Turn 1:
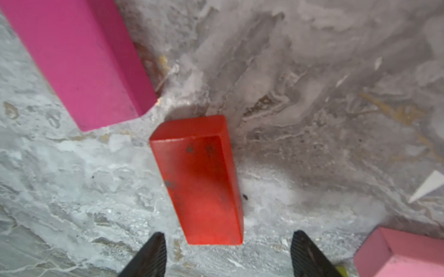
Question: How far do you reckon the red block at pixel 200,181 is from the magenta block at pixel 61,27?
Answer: 65 mm.

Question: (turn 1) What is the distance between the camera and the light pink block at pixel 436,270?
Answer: 91 mm.

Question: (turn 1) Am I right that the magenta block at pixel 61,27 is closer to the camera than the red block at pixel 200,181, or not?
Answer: Yes.

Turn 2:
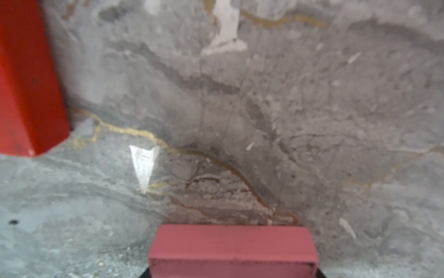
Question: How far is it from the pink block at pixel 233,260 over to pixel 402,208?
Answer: 70 mm.

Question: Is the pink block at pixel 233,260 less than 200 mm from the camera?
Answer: Yes.

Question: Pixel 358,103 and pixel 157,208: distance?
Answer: 79 mm.

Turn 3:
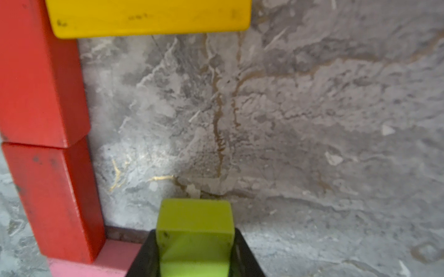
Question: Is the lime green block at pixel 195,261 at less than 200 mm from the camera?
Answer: Yes.

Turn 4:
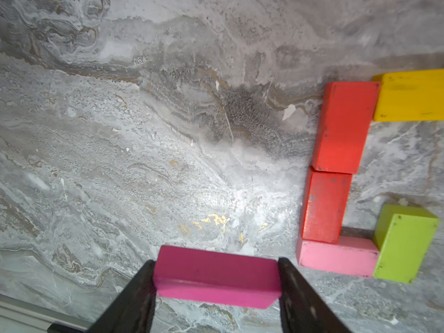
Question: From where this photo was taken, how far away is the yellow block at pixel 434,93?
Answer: 117 mm.

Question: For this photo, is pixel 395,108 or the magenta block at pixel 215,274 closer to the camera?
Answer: The magenta block at pixel 215,274.

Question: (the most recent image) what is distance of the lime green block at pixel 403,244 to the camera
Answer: 150 mm.

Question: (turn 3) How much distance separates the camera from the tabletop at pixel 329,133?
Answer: 84 mm.

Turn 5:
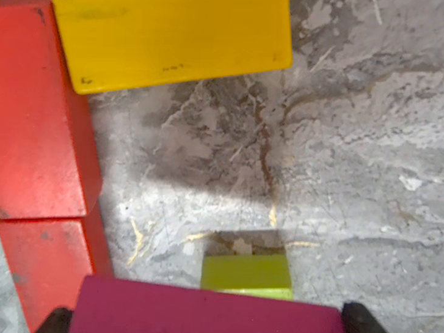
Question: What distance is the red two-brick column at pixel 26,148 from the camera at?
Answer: 117 mm.

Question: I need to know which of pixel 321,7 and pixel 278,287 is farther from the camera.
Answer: Pixel 278,287.

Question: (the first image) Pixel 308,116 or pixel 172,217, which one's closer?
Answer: Pixel 308,116.

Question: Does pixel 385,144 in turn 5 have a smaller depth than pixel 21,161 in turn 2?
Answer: No.

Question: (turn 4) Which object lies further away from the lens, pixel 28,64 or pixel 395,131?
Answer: Pixel 28,64.

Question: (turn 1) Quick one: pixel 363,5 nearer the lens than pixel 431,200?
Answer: Yes.

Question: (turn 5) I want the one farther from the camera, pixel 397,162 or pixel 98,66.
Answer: Pixel 397,162.

